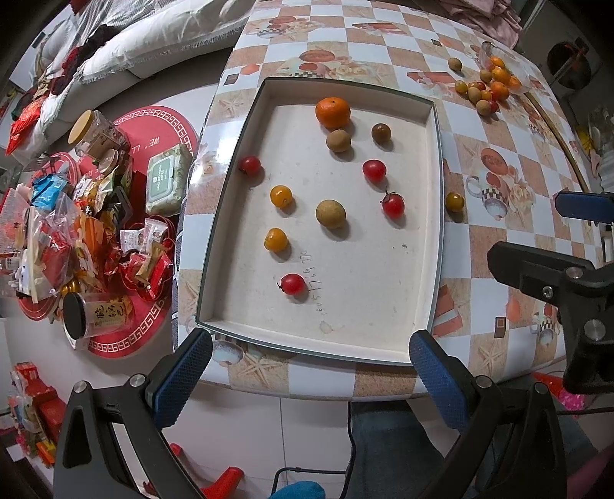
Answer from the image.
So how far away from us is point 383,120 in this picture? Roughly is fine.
9 inches

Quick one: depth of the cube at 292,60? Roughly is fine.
not in the image

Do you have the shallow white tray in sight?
yes

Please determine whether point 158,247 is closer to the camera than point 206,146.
no

